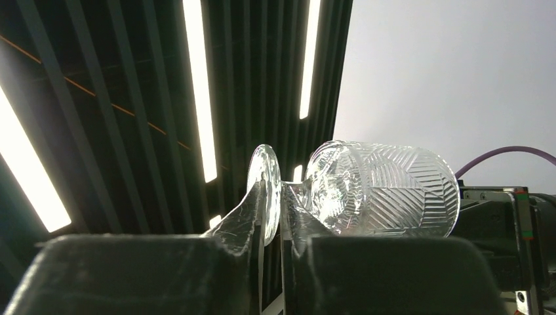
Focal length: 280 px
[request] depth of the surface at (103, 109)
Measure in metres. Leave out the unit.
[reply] 1.363
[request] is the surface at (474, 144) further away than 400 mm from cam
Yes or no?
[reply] yes
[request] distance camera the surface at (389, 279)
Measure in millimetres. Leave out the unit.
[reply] 32
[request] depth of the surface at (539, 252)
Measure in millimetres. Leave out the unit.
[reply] 193
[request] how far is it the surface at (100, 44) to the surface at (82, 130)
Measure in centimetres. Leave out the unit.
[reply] 41.2
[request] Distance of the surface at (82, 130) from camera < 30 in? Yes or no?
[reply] no
